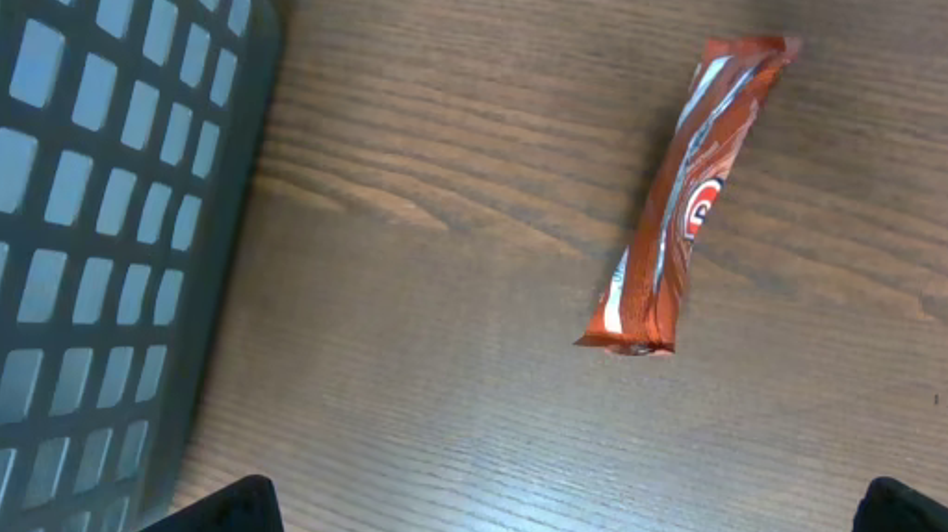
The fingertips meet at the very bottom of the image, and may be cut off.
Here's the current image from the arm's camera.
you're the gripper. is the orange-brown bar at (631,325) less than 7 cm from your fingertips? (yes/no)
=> No
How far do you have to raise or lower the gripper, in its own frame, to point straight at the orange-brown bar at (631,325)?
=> Down 5.6 cm
